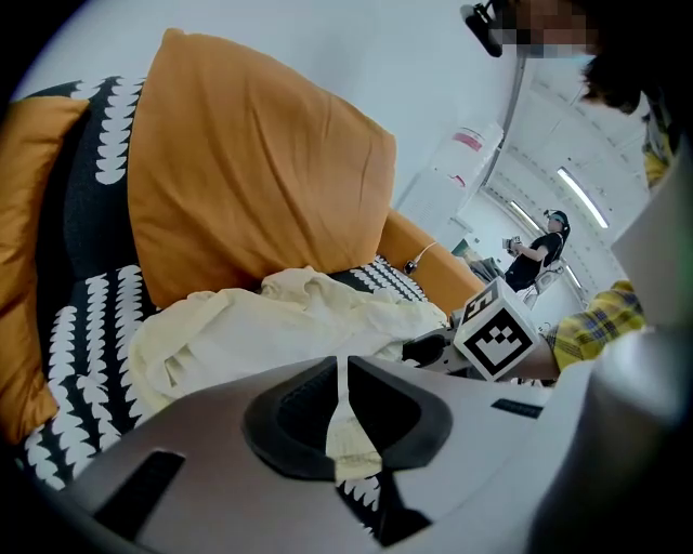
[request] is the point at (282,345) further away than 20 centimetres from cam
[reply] No.
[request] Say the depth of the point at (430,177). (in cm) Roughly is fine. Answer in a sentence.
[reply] The point at (430,177) is at a depth of 77 centimetres.
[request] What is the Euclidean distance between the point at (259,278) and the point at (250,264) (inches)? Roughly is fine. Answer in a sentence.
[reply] The real-world distance between the point at (259,278) and the point at (250,264) is approximately 1 inch.
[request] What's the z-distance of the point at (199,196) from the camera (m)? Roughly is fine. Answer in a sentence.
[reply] The distance from the camera to the point at (199,196) is 0.10 metres.
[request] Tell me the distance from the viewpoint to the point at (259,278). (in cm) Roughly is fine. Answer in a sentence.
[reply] The range from the camera to the point at (259,278) is 19 centimetres.
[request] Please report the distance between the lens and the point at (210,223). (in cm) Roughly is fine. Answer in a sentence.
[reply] The distance between the lens and the point at (210,223) is 12 centimetres.
